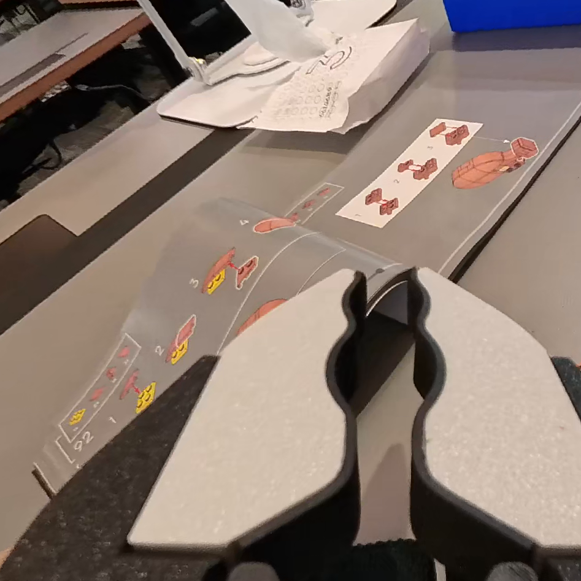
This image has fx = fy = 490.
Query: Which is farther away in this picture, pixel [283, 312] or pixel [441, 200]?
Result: Pixel [441, 200].
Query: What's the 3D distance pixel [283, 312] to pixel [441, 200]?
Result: 0.178m.
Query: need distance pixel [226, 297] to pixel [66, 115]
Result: 1.628m.
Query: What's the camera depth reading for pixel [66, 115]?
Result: 1.654m.
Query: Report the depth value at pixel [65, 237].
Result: 0.427m.
